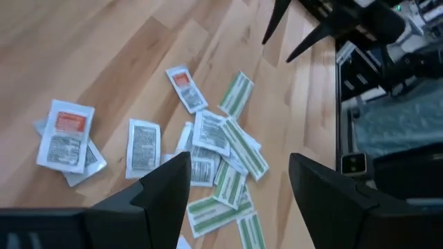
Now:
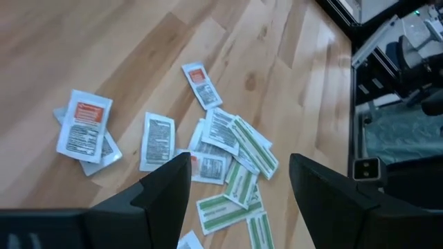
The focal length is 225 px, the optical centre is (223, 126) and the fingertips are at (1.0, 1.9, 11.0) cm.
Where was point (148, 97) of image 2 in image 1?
[131, 103]
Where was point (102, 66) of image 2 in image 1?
[82, 75]
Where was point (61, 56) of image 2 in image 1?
[38, 65]
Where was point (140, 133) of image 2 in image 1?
[124, 140]
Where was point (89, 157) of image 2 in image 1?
[72, 167]
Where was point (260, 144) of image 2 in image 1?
[249, 144]
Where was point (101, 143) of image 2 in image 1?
[84, 153]
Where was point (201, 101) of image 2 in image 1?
[186, 105]
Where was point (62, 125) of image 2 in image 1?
[42, 136]
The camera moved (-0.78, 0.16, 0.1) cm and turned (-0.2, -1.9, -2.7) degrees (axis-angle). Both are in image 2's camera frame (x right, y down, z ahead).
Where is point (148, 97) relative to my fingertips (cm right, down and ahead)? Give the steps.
Same point in image 1: (131, 103)
Lens distortion: small
With the camera's turn undone = (131, 103) rotated by (0.2, 1.9, 2.7) degrees = (141, 98)
Disparity in x = 141 - 148 = -7 px, too small to triangulate
Estimated depth ≈ 24.5 cm
Right of the camera = (x - centre x) · depth / focal length = (148 - 223) · 24.5 / 225 = -8.2 cm
Down from the camera = (y - centre y) · depth / focal length = (97 - 126) · 24.5 / 225 = -3.2 cm
From the fingertips = (right, down, depth) - fingertips = (-8.2, -3.2, 24.5) - (1.0, 1.9, 11.0) = (-9.2, -5.1, 13.5) cm
Is that point where the fingertips would close? no
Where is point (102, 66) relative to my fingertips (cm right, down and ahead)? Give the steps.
Same point in image 1: (82, 75)
Lens distortion: small
With the camera's turn undone = (82, 75) rotated by (0.2, 1.9, 2.7) degrees = (95, 69)
Disparity in x = 95 - 102 = -7 px, too small to triangulate
Estimated depth ≈ 22.7 cm
Right of the camera = (x - centre x) · depth / focal length = (102 - 223) · 22.7 / 225 = -12.2 cm
Down from the camera = (y - centre y) · depth / focal length = (66 - 126) · 22.7 / 225 = -6.1 cm
From the fingertips = (right, down, depth) - fingertips = (-12.2, -6.1, 22.7) - (1.0, 1.9, 11.0) = (-13.2, -8.0, 11.7) cm
Is that point where the fingertips would close? no
